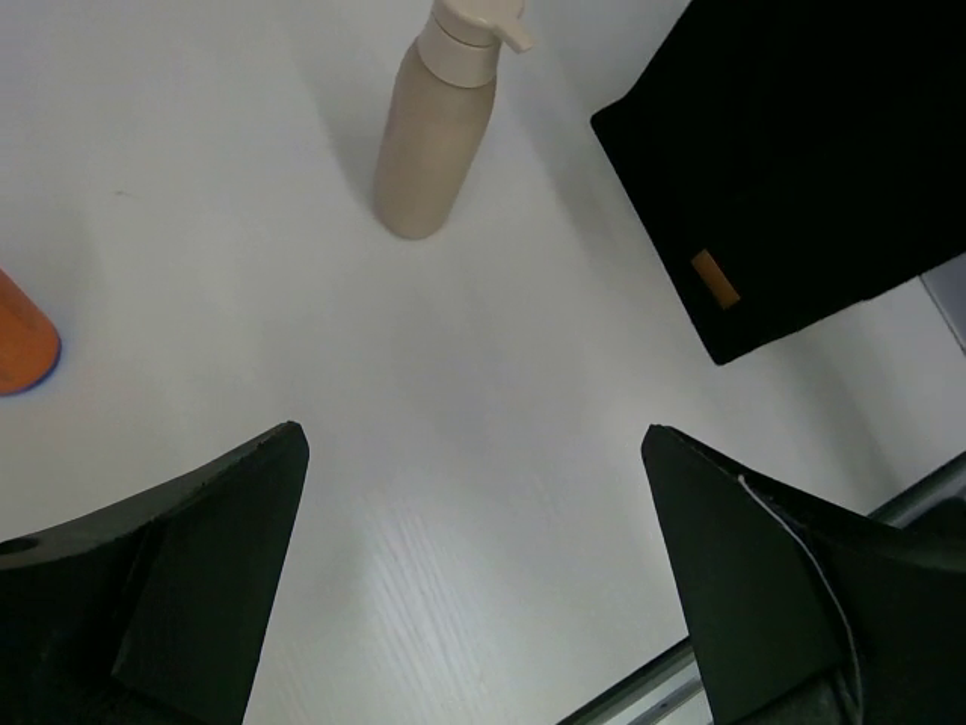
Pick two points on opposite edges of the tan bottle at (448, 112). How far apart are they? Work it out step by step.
Physical span ≈ 5.9 cm
Opposite edges: (394, 85), (485, 130)
Apparent span = √((485 − 394)² + (130 − 85)²) = 102 px
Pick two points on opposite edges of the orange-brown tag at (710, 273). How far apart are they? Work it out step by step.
Physical span ≈ 5.1 cm
Opposite edges: (697, 255), (733, 305)
Apparent span = √((733 − 697)² + (305 − 255)²) = 62 px
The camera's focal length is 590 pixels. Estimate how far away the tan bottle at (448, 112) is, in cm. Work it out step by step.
Distance = focal length × physical span ÷ apparent span = 590 × 5.9 ÷ 102 = 34.1 cm
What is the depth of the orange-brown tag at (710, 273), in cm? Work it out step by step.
Distance = focal length × physical span ÷ apparent span = 590 × 5.1 ÷ 62 = 48.5 cm
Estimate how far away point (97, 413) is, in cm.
34.5
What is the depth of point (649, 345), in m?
0.484
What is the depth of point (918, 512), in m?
0.510
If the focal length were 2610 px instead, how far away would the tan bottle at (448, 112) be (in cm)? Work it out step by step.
Distance = focal length × physical span ÷ apparent span = 2610 × 5.9 ÷ 102 = 151.0 cm
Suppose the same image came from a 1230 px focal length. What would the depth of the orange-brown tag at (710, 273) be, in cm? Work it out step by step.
Distance = focal length × physical span ÷ apparent span = 1230 × 5.1 ÷ 62 = 101.2 cm
